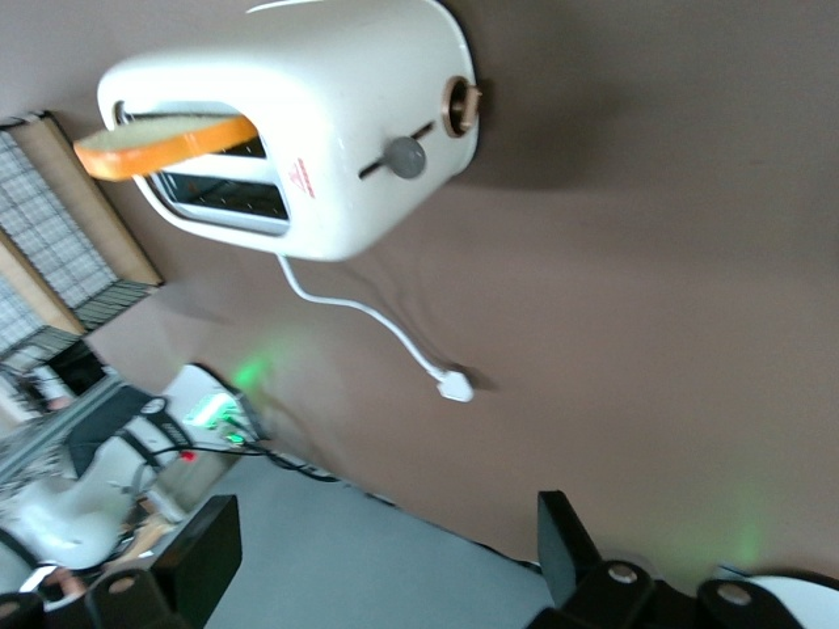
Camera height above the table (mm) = 347
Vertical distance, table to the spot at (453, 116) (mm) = 49
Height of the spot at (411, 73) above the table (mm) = 83
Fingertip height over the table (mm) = 289
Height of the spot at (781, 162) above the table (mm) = 0
